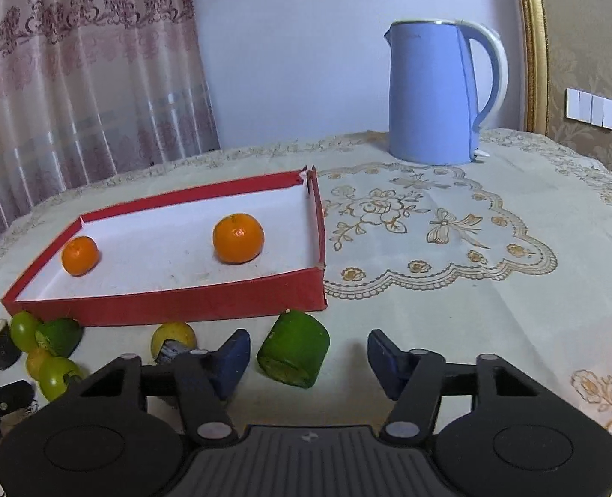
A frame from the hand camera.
How far from the camera would you say point (x=453, y=358) is? Reply in plain English.
155 mm.
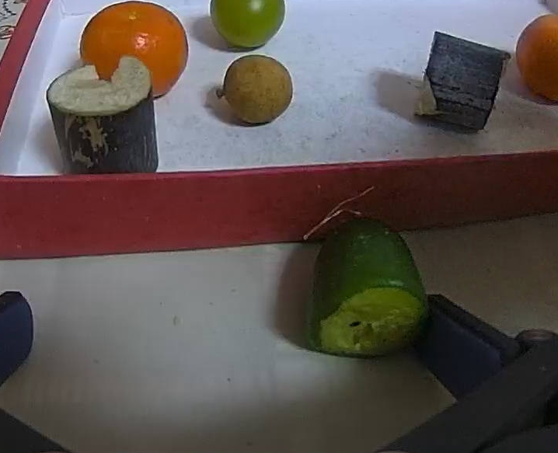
How far from the camera would you say point (x=287, y=262) is? Reply in plain English.
170 mm.
